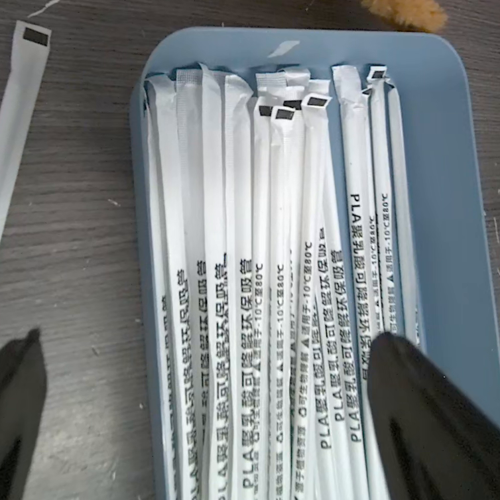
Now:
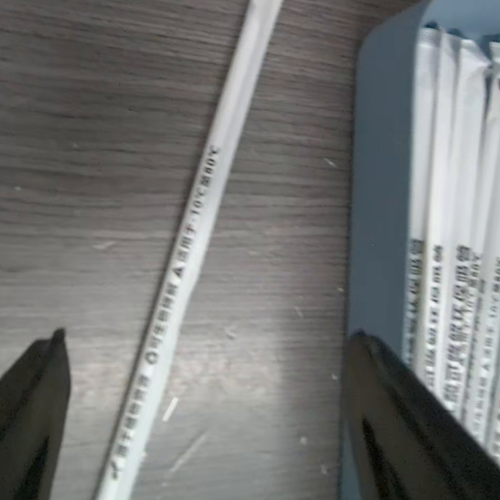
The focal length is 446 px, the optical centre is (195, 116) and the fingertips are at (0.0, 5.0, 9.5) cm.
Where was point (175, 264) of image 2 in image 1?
out of view
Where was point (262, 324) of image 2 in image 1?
[57, 369]
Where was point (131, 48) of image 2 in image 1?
out of view
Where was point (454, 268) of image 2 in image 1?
[238, 281]
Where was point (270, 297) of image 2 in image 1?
[62, 341]
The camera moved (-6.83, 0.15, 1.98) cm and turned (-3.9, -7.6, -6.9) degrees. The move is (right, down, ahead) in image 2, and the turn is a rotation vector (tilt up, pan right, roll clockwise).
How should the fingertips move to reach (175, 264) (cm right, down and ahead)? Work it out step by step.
In image 1: out of view, so can't triangulate
Depth ≈ 16.2 cm
Right of the camera ≈ -0.7 cm
Down from the camera ≈ 5.1 cm
Offset = (right, down, depth) - fingertips = (-0.7, 5.1, 16.2) - (0.0, 5.0, 9.5) = (-0.7, 0.1, 6.7) cm
Would the fingertips close on that exact spot? no
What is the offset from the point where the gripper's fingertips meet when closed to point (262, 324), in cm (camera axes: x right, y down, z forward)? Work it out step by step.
In image 1: (57, 369)
Lens distortion: small
With the camera's turn undone = (57, 369) rotated by (3.9, 7.6, 6.9) degrees = (98, 309)
Disparity in x = 98 - 262 = -164 px
Pixels from centre = 98 - 195 = -97 px
Depth = (focal length · move right - pixels from centre · move ahead) / disparity = (446 · (-6.83) - (-97) · 1.98) / (-164) = (-3046.18 - (-192.06)) / (-164) = -2854.12 / (-164) = 17.4 cm
Right of the camera ≈ 2.6 cm
Down from the camera ≈ 7.6 cm
Offset = (right, down, depth) - fingertips = (2.6, 7.6, 17.4) - (0.0, 5.0, 9.5) = (2.6, 2.6, 7.9) cm
Would the fingertips close on that exact spot? no
